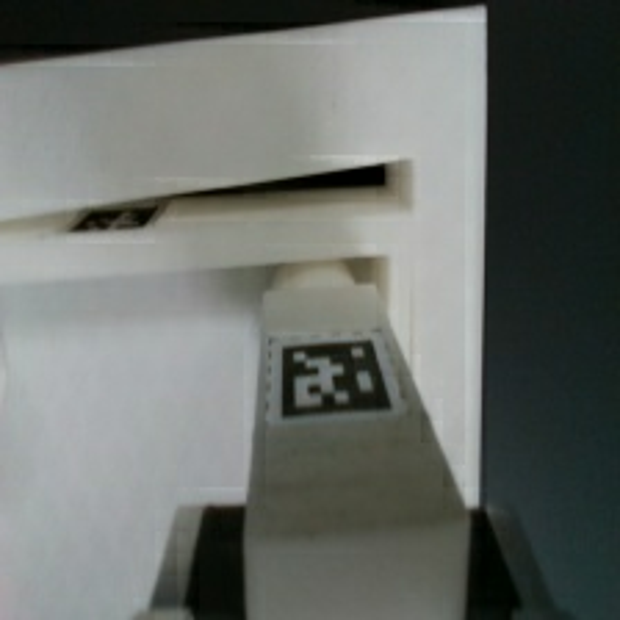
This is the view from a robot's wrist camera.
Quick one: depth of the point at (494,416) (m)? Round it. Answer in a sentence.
In camera coordinates, the point at (494,416) has a depth of 0.16 metres.
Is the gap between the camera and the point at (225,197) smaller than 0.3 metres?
yes
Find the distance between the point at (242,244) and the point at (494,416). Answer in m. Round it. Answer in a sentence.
In the real scene, the point at (242,244) and the point at (494,416) are separated by 0.10 metres, point to point.
